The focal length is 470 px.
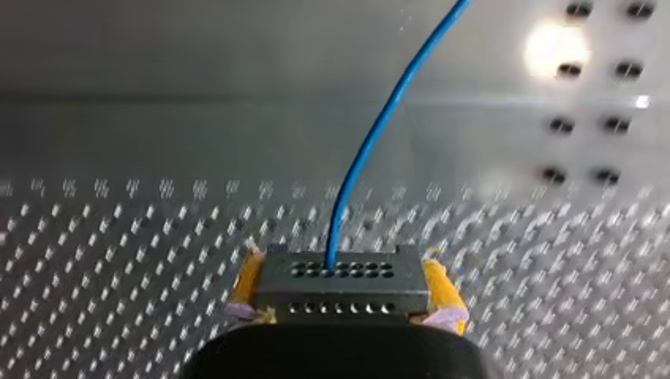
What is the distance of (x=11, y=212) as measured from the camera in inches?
11.66

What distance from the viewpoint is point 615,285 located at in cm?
29.6

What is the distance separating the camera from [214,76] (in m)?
0.26

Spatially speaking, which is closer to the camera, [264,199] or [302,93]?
[302,93]

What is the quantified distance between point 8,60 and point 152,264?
14.1 centimetres

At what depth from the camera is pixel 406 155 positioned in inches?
10.71

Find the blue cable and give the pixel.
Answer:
(370, 138)

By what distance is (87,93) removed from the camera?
0.879 ft

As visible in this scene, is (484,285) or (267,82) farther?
(484,285)

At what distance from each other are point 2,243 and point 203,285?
13.0 centimetres

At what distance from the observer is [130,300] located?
316 mm

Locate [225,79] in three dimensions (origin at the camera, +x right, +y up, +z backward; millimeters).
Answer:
(-61, 68, -262)

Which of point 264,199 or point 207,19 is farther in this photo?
point 264,199

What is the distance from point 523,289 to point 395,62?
0.533 ft

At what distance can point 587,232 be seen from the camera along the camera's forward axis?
0.28m

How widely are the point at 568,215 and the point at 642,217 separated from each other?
4.3 cm

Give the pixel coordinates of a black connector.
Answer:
(342, 277)

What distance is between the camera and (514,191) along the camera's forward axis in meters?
0.28

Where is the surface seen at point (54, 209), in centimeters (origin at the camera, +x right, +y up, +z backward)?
(-17.4, -0.4, -29.4)
